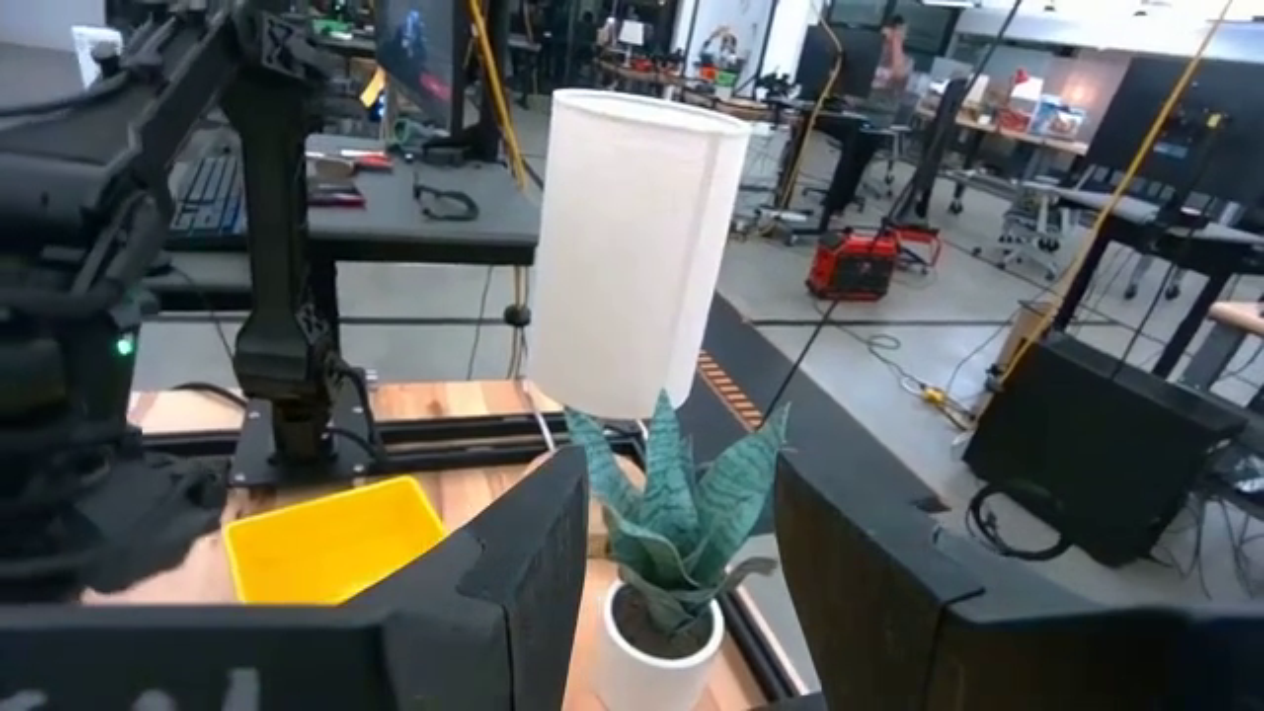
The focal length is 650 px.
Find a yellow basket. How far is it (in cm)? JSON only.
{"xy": [318, 550], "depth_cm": 56.3}
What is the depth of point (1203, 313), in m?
2.349
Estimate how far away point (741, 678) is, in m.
0.539
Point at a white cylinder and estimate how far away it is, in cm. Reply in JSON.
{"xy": [646, 155], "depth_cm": 45.0}
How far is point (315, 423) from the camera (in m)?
0.647
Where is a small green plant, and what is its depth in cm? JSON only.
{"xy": [678, 522], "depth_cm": 46.5}
